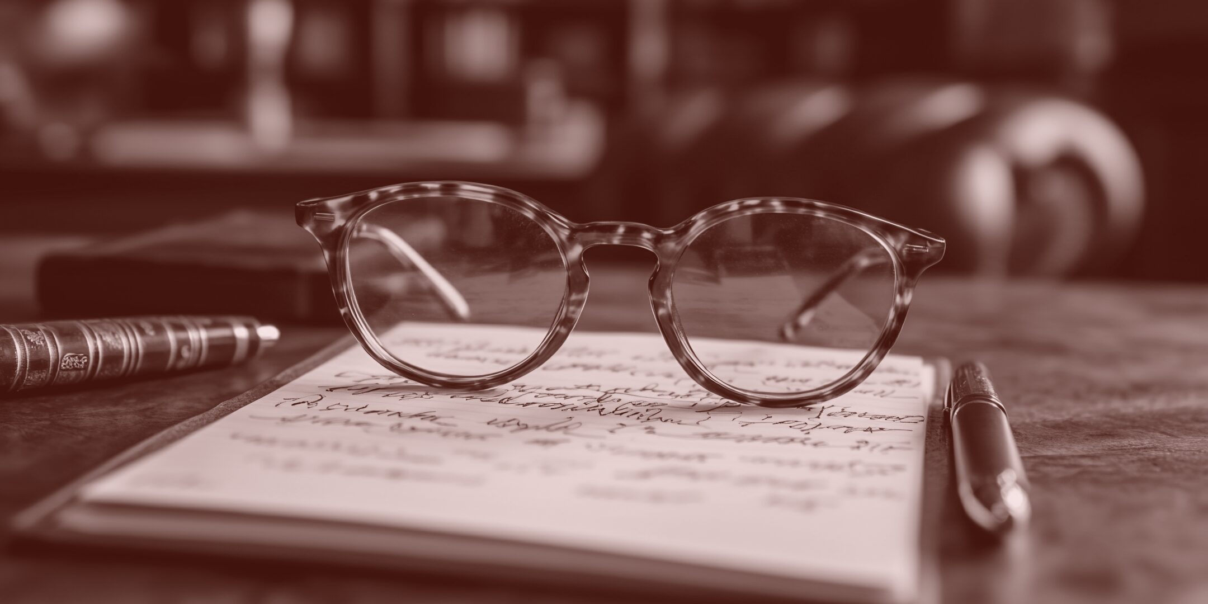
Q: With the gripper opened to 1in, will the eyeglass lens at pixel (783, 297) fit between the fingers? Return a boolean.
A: false
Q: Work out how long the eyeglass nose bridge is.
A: 0.9in
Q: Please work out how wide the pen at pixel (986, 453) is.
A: 0.5in
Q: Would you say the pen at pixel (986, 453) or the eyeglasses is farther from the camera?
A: the eyeglasses
